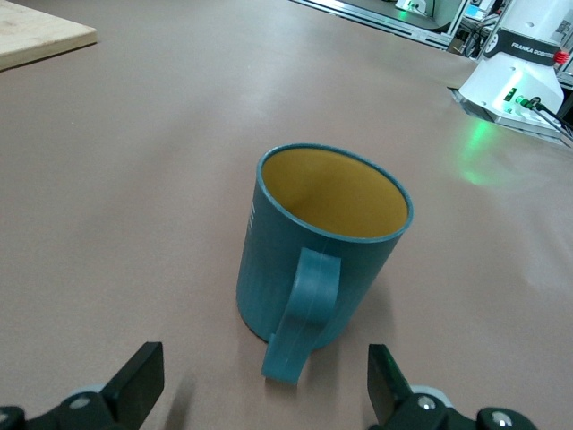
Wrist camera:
**distance from the surface at [307, 251] to the cup located at [313, 251]? Tell me briefly.**
It's about 0.3cm.

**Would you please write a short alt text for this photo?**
A teal mug with a yellow interior stands on a plain brownish-grey surface in front of a robot gripper's black fingers.

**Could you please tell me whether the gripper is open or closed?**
The gripper is open, with a wide gap between its two black fingers.

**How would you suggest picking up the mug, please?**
Grip it gently, keeping it upright.

